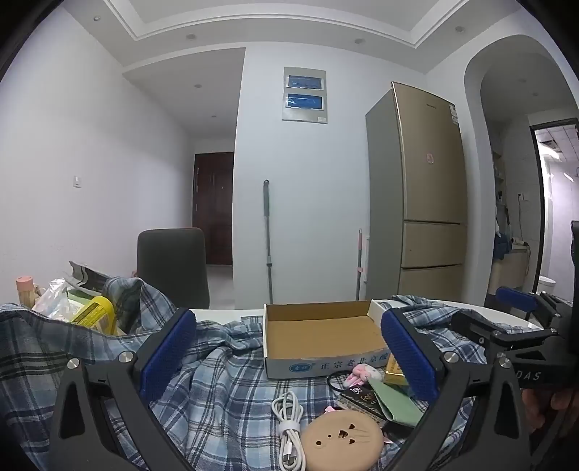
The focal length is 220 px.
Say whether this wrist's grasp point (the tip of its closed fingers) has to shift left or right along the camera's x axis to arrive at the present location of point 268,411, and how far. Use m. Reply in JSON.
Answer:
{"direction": "left", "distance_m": 0.024}

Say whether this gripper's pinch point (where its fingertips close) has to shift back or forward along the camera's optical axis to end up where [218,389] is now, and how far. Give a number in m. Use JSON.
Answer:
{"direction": "forward", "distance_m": 0.090}

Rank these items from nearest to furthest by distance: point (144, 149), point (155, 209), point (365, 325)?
1. point (365, 325)
2. point (144, 149)
3. point (155, 209)

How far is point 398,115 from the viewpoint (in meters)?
0.964

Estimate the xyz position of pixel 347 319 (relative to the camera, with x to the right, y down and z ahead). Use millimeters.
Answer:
(129, 165, 464)

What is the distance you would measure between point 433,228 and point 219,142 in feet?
13.057

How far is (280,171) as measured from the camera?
1.451 metres

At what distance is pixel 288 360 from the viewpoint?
269 millimetres

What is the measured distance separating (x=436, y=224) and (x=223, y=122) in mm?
3306

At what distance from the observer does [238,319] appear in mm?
473

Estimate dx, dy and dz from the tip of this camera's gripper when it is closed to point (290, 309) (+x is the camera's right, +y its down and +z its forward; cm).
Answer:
(0.3, 10.0, 32.2)

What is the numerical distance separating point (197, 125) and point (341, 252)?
3151mm

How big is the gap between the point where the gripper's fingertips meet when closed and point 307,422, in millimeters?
179

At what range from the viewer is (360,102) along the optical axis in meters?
1.418

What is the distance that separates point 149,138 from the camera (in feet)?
6.872

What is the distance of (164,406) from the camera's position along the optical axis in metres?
0.171

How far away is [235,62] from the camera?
1.539 meters

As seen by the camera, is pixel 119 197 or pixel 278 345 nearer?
pixel 278 345

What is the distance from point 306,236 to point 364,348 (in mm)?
1186

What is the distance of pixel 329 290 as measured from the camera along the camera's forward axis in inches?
61.62

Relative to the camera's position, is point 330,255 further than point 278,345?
Yes

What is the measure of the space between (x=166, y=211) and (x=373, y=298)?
9.537ft

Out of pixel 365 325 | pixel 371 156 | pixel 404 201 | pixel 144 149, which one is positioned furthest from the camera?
pixel 144 149

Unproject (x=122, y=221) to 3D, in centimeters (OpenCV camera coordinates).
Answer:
(-169.5, -23.3, 179.0)

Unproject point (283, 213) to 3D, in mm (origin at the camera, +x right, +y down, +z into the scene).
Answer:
(-38, -204, 1482)

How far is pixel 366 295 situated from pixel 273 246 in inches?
30.69
